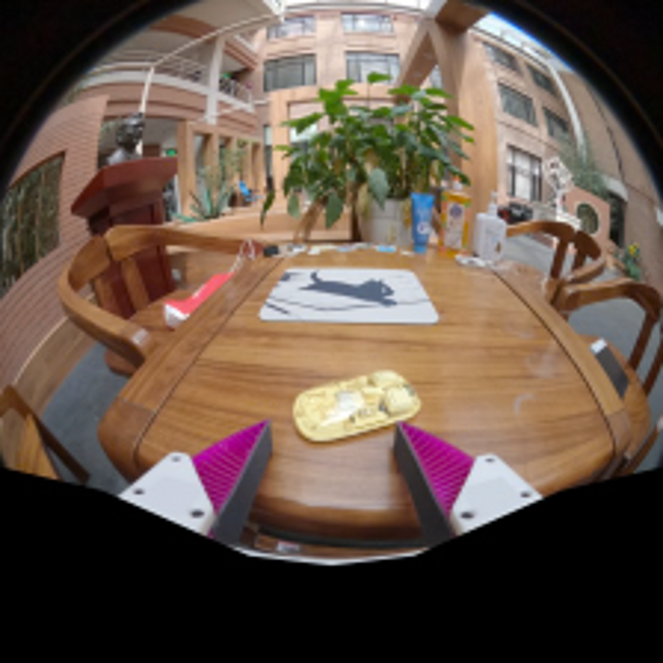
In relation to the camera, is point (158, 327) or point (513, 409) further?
point (158, 327)

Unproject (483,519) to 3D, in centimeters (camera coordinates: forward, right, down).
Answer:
(5.4, 4.9, 6.1)

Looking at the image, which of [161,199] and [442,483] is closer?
[442,483]

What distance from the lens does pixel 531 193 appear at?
5.048m

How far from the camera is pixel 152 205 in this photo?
3.943 ft

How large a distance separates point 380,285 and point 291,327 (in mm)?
186

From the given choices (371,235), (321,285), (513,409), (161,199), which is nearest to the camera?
(513,409)

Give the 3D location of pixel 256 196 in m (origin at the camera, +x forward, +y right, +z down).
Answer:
(5.802, -1.942, -3.426)

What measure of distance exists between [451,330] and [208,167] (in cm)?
647.5

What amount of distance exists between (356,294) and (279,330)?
147 mm

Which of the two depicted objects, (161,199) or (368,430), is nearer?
(368,430)

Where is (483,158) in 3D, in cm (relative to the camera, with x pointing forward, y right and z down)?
(120.1, 101.9, -115.6)

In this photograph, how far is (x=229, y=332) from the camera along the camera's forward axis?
0.333 m

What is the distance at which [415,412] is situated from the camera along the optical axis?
0.209m

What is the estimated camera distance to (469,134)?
113.0 cm

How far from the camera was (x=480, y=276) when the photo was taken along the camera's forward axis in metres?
0.498

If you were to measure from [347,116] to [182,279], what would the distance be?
1877 millimetres

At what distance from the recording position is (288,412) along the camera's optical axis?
22.2 centimetres

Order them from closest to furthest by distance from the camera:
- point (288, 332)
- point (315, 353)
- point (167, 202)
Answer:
point (315, 353) < point (288, 332) < point (167, 202)

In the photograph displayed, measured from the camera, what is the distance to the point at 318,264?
1.791 ft

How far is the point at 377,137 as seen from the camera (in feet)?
2.885

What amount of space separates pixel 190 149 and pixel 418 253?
19.274 feet

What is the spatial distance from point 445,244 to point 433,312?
1.141 feet
